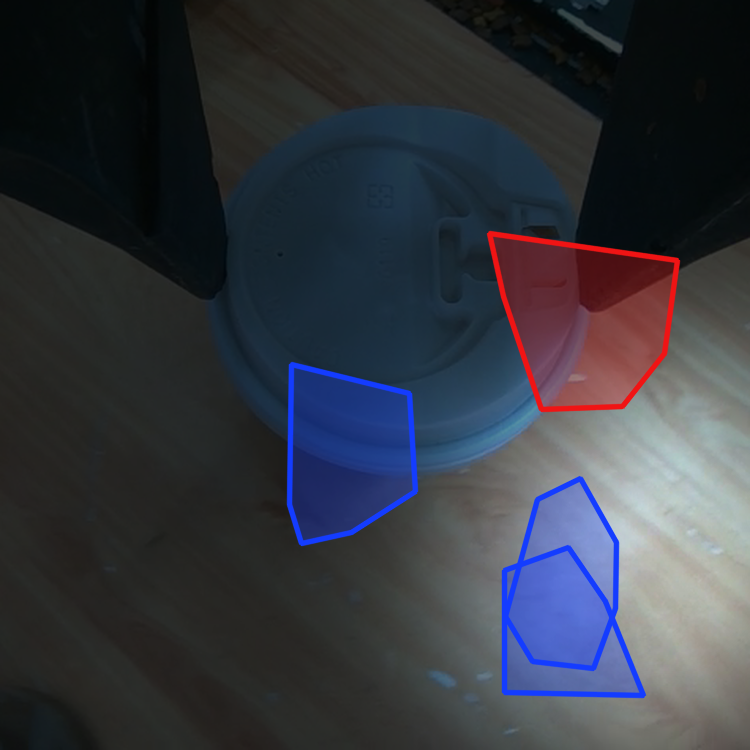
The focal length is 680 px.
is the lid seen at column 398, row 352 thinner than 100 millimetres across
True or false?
True.

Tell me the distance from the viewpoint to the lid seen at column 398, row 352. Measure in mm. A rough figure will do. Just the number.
140

